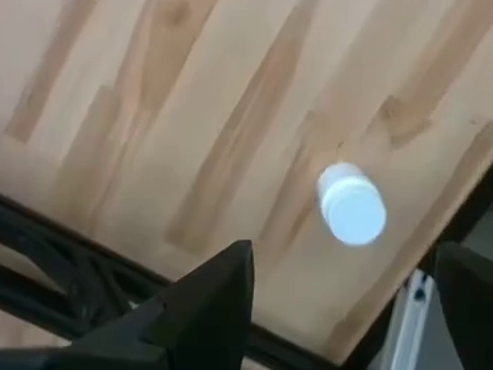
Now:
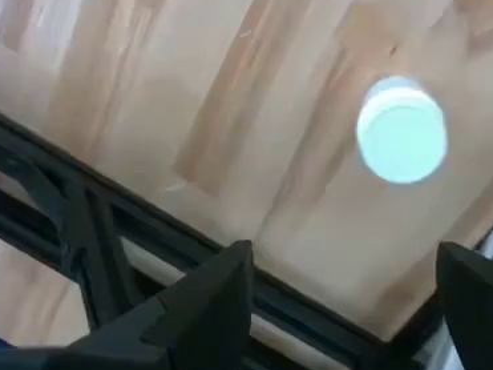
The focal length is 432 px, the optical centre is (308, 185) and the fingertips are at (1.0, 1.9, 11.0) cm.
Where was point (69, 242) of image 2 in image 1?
[88, 304]
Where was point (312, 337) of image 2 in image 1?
[281, 366]
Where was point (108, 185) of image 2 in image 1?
[106, 254]
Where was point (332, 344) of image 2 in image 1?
out of view
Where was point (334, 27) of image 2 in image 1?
[296, 128]
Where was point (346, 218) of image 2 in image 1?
[305, 270]
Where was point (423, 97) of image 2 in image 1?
[364, 178]
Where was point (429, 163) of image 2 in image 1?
[375, 229]
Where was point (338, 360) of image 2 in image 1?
out of view
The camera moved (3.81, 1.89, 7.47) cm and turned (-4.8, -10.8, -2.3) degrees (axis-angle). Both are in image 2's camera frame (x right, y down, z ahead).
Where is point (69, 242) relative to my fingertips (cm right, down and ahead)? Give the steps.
Same point in image 1: (88, 304)
Lens distortion: small
With the camera's turn undone = (88, 304) rotated by (4.8, 10.8, 2.3) degrees = (182, 252)
Disparity in x = 182 − 69 = 113 px
Pixels from centre = 182 − 308 = -126 px
Depth = (focal length × move right − pixels from centre × move ahead) / disparity = (432 × 3.81 − (-126) × 7.47) / 113 = (1645.92 − (-941.22)) / 113 = 2587.14 / 113 = 22.9 cm
Right of the camera ≈ -12.8 cm
Down from the camera ≈ 3.1 cm
From the fingertips = (right, down, depth) − fingertips = (-12.8, 3.1, 22.9) − (1.0, 1.9, 11.0) = (-13.8, 1.2, 11.9) cm
Would closing now pinch that exact spot? no
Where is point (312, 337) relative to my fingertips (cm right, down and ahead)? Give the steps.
Same point in image 1: (281, 366)
Lens distortion: small
With the camera's turn undone = (281, 366) rotated by (4.8, 10.8, 2.3) degrees = (356, 326)
Disparity in x = 356 − 312 = 44 px
Pixels from centre = 356 − 308 = 48 px
Depth = (focal length × move right − pixels from centre × move ahead) / disparity = (432 × 3.81 − 48 × 7.47) / 44 = (1645.92 − 358.56) / 44 = 1287.36 / 44 = 29.3 cm
Right of the camera = (x − centre x) × depth / focal length = (312 − 308) × 29.3 / 432 = 0.3 cm
Down from the camera = (y − centre y) × depth / focal length = (337 − 185) × 29.3 / 432 = 10.3 cm
From the fingertips = (right, down, depth) − fingertips = (0.3, 10.3, 29.3) − (1.0, 1.9, 11.0) = (-0.7, 8.4, 18.3) cm
Would closing now pinch that exact spot? no
